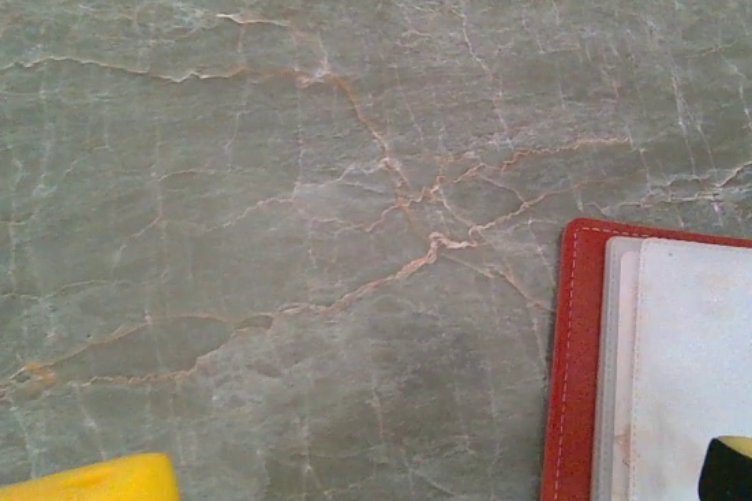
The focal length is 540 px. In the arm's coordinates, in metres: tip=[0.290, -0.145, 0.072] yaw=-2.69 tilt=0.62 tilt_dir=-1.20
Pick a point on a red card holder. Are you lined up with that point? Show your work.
Red card holder: pixel (565, 485)
Spot straight below the gripper: (428, 424)
Gap right in the picture ≈ 0.039 m
Gap up in the picture ≈ -0.018 m
Picture right, in the arm's axes = (cos(yaw), sin(yaw)) = (cos(-2.69), sin(-2.69)) = (-0.900, -0.436)
Picture up, in the arm's axes = (-sin(yaw), cos(yaw)) = (0.436, -0.900)
Move = gap right × picture right + gap up × picture up = 0.039 × (-0.900, -0.436) + (-0.018) × (0.436, -0.900) = (-0.043, -0.001) m
New position = tip + move = (0.290, -0.145) + (-0.043, -0.001) = (0.247, -0.146) m
Length of the move = √((-0.043)² + (-0.001)²) = 0.043 m
Lined up (within 0.02 m)? 0.043 ≥ 0.02, so no
